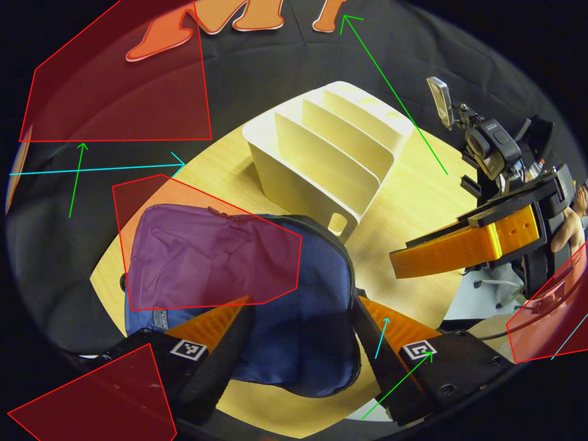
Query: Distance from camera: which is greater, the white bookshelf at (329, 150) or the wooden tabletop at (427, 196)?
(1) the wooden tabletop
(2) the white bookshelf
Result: 1
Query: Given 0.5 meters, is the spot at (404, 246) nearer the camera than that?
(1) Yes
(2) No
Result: 1
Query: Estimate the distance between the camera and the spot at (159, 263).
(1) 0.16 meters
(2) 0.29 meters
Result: 2
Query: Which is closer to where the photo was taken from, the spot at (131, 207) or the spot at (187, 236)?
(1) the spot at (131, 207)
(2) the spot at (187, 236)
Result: 2
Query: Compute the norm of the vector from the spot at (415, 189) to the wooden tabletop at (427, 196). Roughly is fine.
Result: 0.04 meters
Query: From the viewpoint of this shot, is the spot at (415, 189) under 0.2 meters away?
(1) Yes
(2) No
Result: 2
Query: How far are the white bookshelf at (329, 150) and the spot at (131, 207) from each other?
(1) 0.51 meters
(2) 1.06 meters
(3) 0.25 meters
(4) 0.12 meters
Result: 1
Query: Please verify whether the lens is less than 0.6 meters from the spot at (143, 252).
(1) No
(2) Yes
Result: 2
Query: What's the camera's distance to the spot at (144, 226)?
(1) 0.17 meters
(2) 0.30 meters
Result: 2
